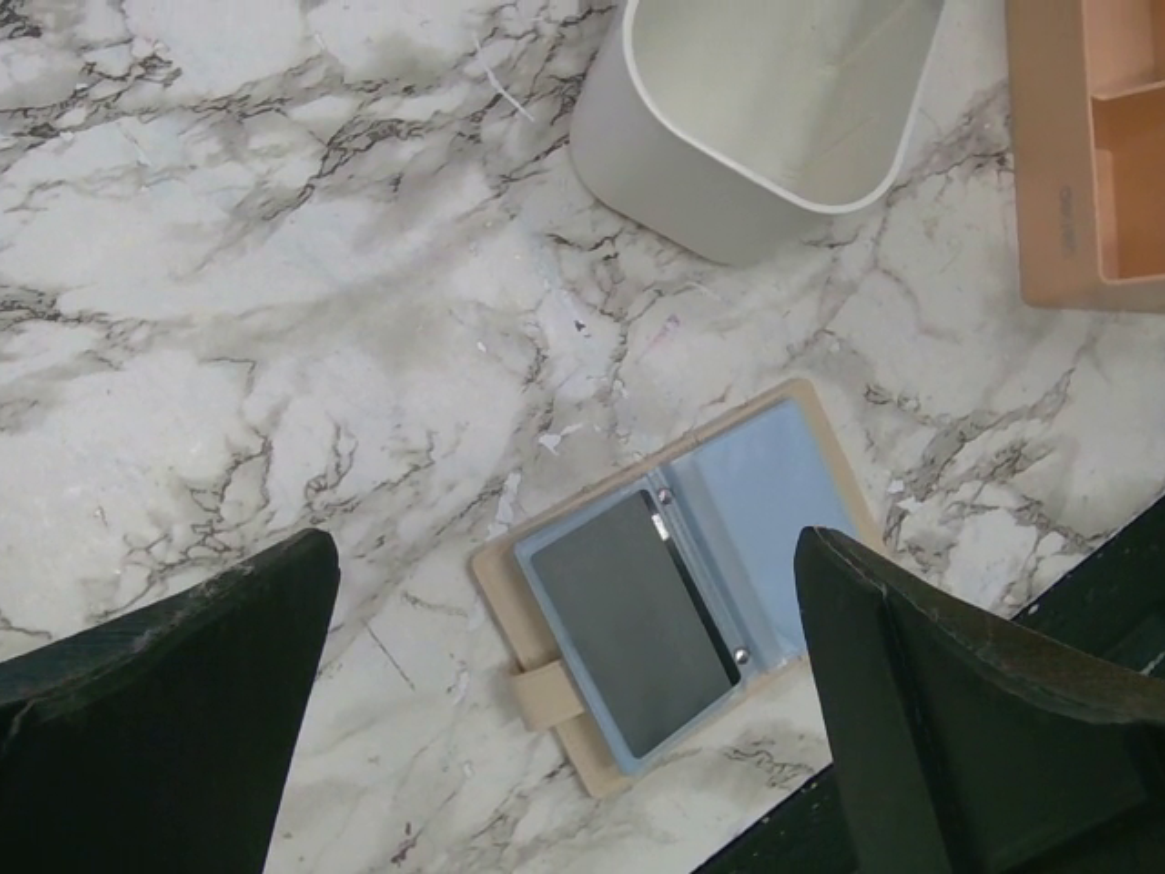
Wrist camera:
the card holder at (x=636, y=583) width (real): 10 centimetres.
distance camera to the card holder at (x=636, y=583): 29 centimetres.
